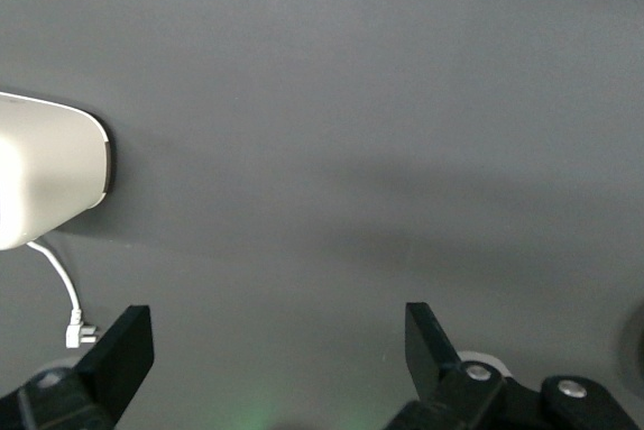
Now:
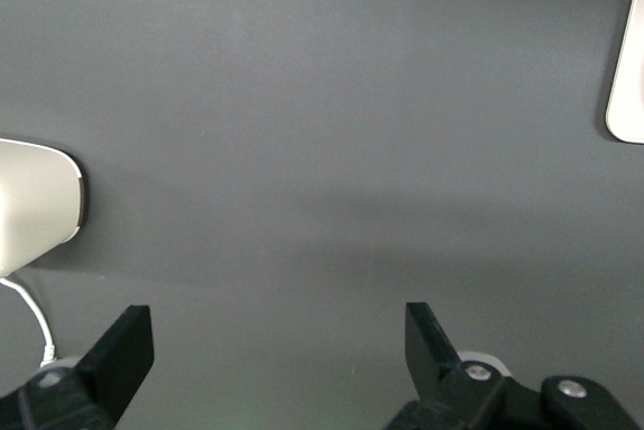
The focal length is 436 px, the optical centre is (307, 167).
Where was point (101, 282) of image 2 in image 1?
[127, 250]
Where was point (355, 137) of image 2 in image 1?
[403, 110]
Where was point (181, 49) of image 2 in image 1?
[215, 6]
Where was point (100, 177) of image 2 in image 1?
[128, 142]
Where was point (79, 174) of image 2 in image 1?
[105, 138]
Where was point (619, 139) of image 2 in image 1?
out of view
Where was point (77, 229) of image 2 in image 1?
[104, 195]
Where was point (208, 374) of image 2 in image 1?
[233, 350]
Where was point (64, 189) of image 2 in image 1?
[88, 154]
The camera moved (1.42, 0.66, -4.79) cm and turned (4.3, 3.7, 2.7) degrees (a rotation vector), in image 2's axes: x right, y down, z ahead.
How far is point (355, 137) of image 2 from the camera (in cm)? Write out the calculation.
In image 1: (403, 110)
Lens distortion: small
With the camera's turn undone = (403, 110) rotated by (-4.3, -3.7, -2.7) degrees = (371, 140)
Disparity in x = 371 - 355 = 16 px
Pixels from centre = 371 - 307 = 64 px
Depth = (focal length * move right - pixels from centre * move ahead) / disparity = (436 * 1.42 - 64 * (-4.79)) / 16 = (619.12 - (-306.56)) / 16 = 925.68 / 16 = 57.9 cm
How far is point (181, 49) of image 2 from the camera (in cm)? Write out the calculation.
In image 1: (215, 6)
Lens distortion: small
With the camera's turn undone = (215, 6) rotated by (-4.3, -3.7, -2.7) degrees = (181, 45)
Disparity in y = 45 - 49 = -4 px, too small to triangulate
Depth ≈ 55.7 cm
